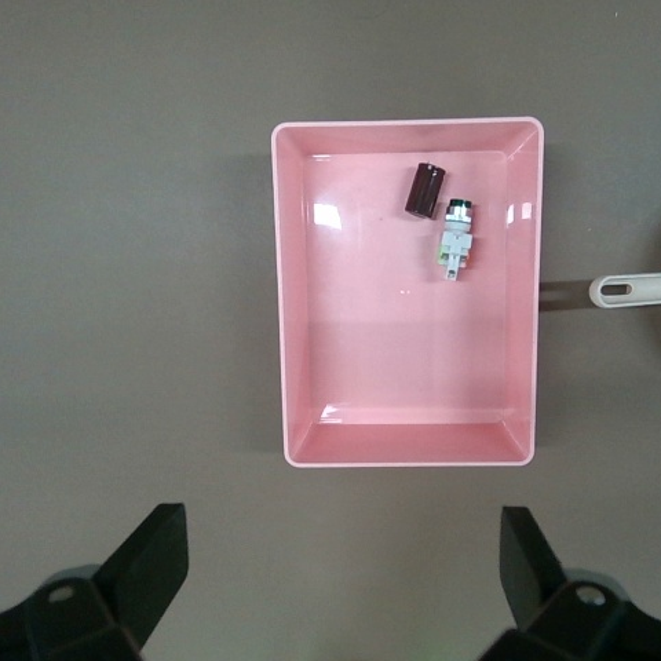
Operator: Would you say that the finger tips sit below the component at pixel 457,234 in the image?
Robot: yes
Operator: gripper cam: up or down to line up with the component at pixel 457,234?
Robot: up
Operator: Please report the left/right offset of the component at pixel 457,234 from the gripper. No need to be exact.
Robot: right: 9 centimetres
